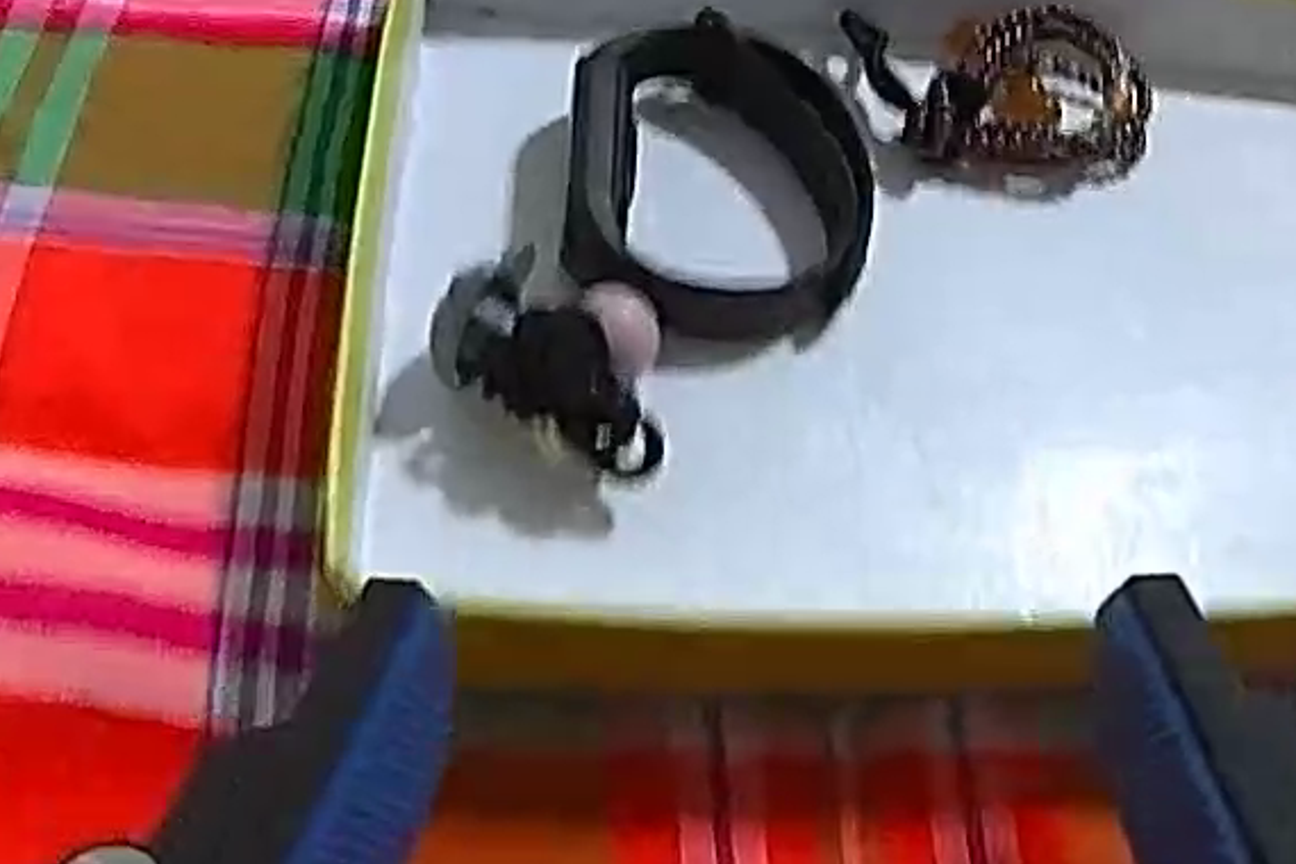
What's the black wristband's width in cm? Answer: Roughly 5.3 centimeters
